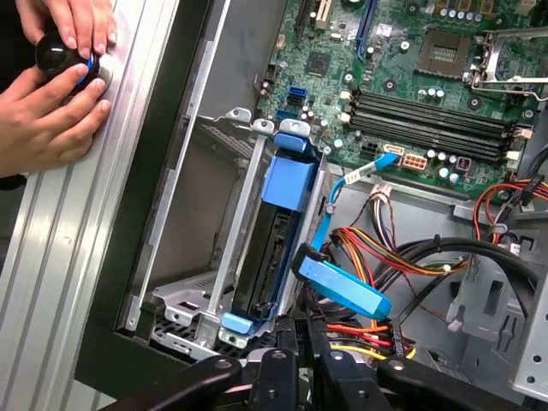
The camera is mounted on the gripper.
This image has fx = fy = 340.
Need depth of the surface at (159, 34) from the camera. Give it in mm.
The surface at (159, 34) sits about 399 millimeters away.
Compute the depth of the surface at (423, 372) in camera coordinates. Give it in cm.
About 10.0 centimeters from the camera.
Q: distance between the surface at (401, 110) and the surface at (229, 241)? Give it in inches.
Roughly 8.4 inches in a straight line.
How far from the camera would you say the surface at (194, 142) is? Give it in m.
It's 0.248 meters away.
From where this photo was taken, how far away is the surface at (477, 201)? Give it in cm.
Maybe 28.6 centimeters.
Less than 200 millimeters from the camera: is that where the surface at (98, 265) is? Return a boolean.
False
